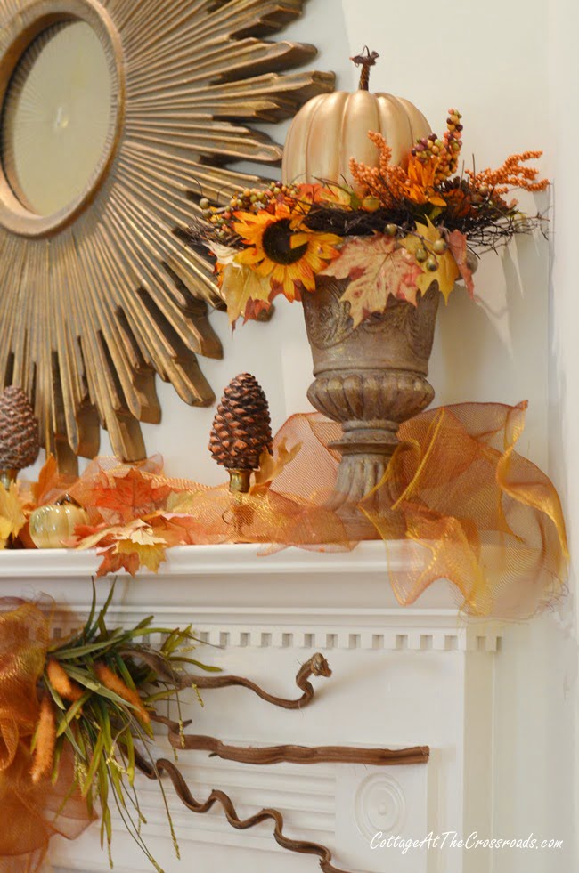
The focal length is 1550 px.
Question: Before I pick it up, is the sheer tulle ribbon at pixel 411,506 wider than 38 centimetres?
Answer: No.

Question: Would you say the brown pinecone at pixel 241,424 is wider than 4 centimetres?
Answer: Yes.

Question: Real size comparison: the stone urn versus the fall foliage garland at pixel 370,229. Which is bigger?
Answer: fall foliage garland

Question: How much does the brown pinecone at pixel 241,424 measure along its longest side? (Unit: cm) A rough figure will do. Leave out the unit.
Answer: 12

